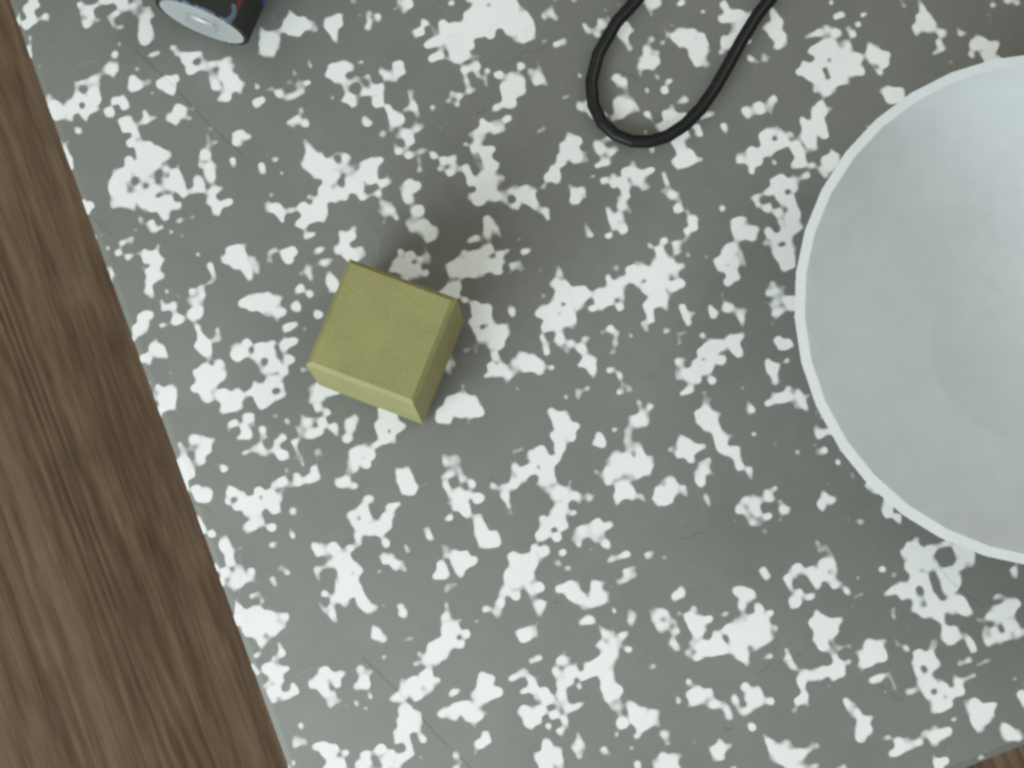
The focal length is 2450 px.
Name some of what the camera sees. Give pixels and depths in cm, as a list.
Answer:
- cube (386, 341): 75.6 cm

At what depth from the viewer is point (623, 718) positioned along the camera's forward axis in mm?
767

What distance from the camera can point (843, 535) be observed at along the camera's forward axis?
30.51 inches

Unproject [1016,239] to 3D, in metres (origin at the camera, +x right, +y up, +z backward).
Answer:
(0.162, 0.046, -0.786)

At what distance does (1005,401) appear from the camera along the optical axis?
2.548 feet

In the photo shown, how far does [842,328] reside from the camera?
76.4cm

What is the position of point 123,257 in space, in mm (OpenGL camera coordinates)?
(-127, 42, -803)

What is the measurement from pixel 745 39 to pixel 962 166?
8.4 centimetres

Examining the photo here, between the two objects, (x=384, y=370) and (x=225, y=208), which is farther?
(x=225, y=208)

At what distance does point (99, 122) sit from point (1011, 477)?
319 millimetres

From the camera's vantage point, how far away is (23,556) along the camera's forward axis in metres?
1.65

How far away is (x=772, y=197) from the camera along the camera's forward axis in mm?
797

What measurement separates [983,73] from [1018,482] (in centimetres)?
12.9

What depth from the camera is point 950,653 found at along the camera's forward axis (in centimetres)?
76.7

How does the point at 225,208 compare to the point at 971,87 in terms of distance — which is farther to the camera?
the point at 225,208

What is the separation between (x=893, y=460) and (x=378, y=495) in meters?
0.16

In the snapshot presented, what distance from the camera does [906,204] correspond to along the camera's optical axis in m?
0.77
